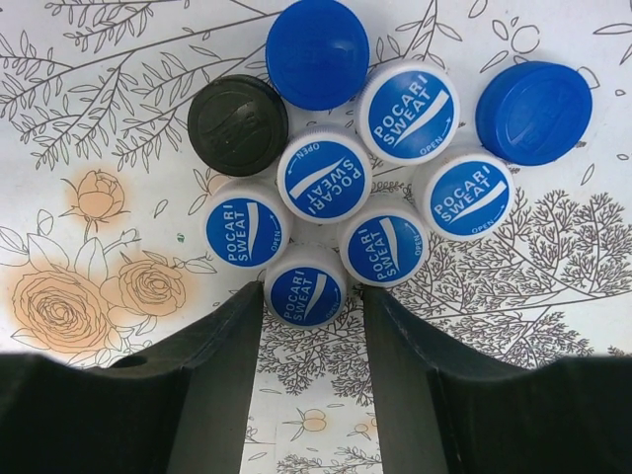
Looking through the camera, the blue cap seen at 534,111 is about 4.4 inches away.
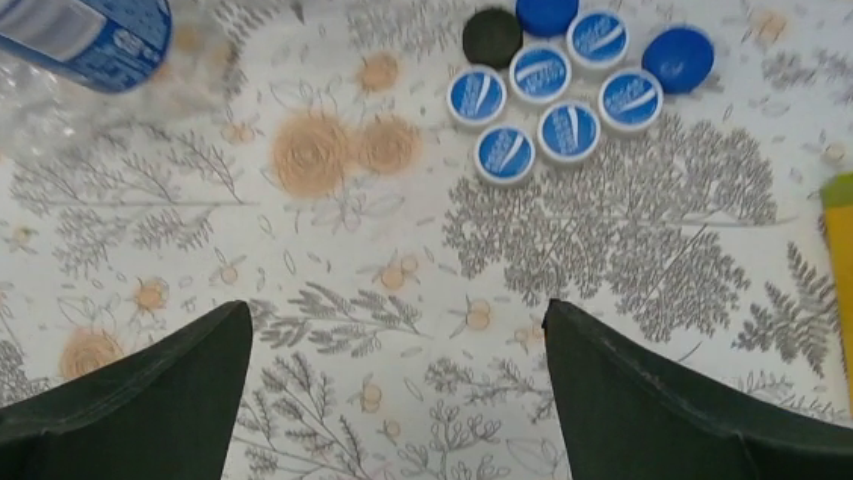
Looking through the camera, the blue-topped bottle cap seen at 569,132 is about 10.9 inches away.
